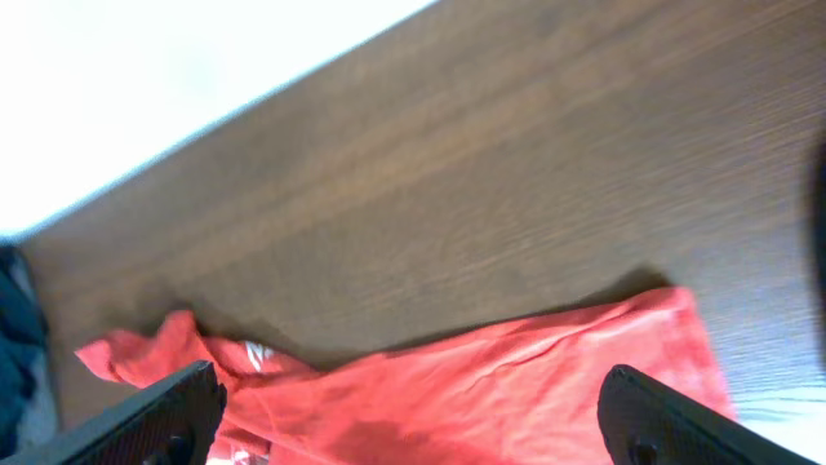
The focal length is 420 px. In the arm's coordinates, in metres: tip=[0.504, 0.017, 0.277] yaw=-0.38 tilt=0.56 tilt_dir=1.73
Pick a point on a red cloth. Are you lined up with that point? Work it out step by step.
Red cloth: pixel (480, 398)
Spot straight below the gripper: (511, 287)
Offset right in the image ≈ -0.027 m
Offset up in the image ≈ -0.098 m
Image right, in the arm's axes = (cos(yaw), sin(yaw)) = (cos(-0.38), sin(-0.38)) = (0.929, -0.371)
Image up, in the arm's axes = (-sin(yaw), cos(yaw)) = (0.371, 0.929)
Move = offset right * image right + offset up * image up = -0.027 * (0.929, -0.371) + (-0.098) * (0.371, 0.929) = (-0.061, -0.081) m
Goal = tip + move = (0.504, 0.017) + (-0.061, -0.081) = (0.443, -0.064) m
Length of the move = sqrt((-0.061)^2 + (-0.081)^2) = 0.101 m
Lined up (within 0.02 m)? 0.101 >= 0.02, so no
